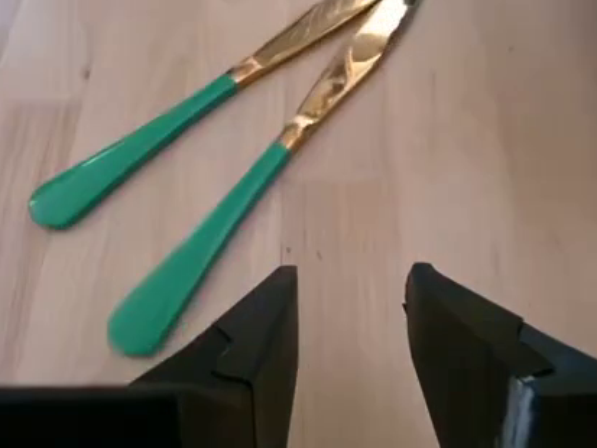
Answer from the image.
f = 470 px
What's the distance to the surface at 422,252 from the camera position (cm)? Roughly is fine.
18 cm
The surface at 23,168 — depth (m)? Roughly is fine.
0.21 m
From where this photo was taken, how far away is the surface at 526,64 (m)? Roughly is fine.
0.22 m
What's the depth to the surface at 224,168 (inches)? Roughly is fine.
8 in
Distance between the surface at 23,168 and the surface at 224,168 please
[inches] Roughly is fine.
3 in
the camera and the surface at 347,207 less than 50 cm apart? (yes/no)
yes
